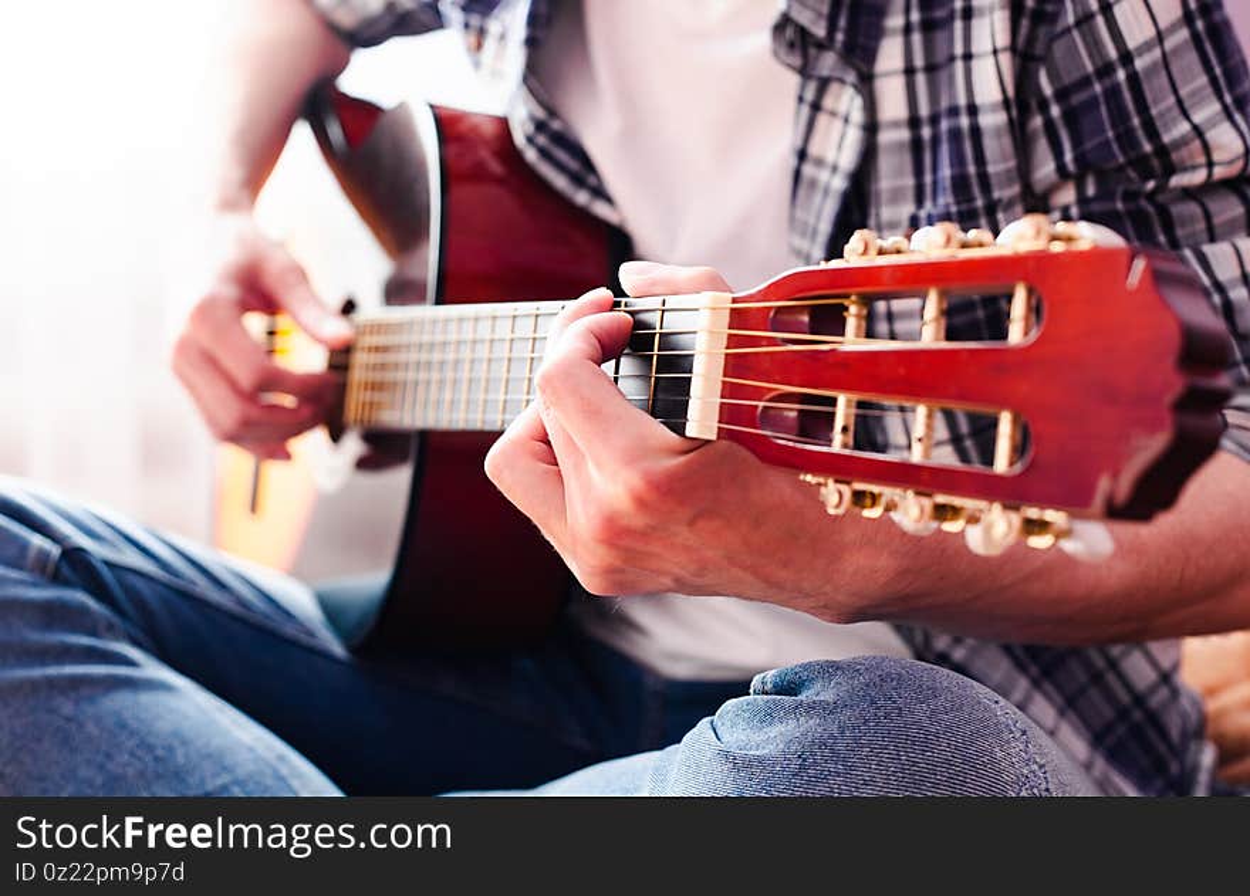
The maximum extent of the fret wire @ x=506, y=369 is roughly 55 millimeters.
Measured across, the fret wire @ x=506, y=369 comes to 3 millimeters.
In camera coordinates, the fret wire @ x=506, y=369 has a depth of 866 millimeters.
